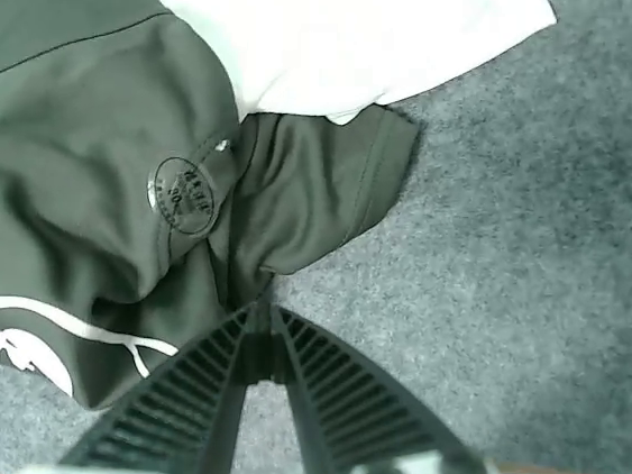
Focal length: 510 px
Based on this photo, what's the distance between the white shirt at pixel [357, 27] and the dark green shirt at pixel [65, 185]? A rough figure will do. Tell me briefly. Around 13 cm, point to point.
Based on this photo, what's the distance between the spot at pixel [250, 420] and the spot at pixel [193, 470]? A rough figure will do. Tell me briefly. Around 19 cm, point to point.
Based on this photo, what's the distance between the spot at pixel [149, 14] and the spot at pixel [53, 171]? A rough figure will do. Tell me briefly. Around 8 cm, point to point.
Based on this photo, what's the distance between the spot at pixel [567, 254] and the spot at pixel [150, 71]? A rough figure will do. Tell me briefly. Around 19 cm, point to point.
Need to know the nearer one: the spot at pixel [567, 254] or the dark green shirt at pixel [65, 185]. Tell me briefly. Should be the dark green shirt at pixel [65, 185].
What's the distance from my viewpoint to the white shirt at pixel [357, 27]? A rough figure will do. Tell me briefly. Looks like 21 cm.
